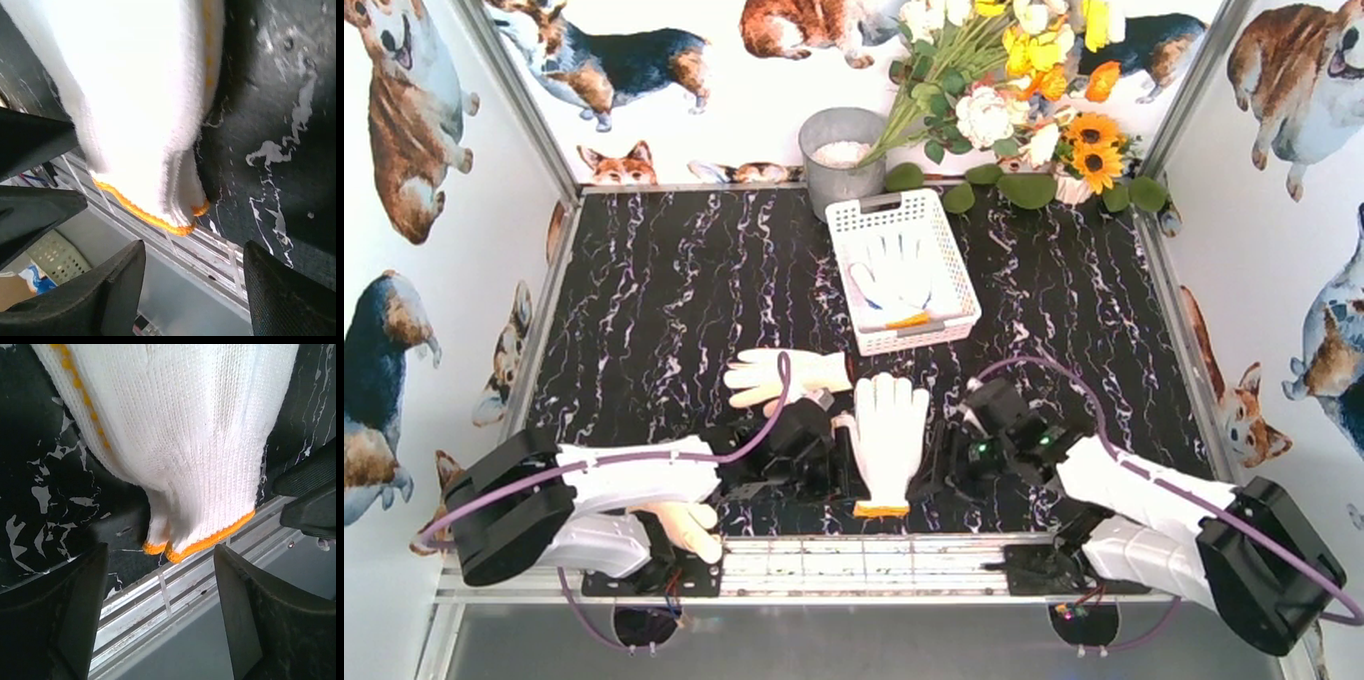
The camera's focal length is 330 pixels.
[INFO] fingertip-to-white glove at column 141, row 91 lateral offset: 0.018 metres to the left
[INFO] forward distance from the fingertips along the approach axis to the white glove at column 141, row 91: 0.023 metres
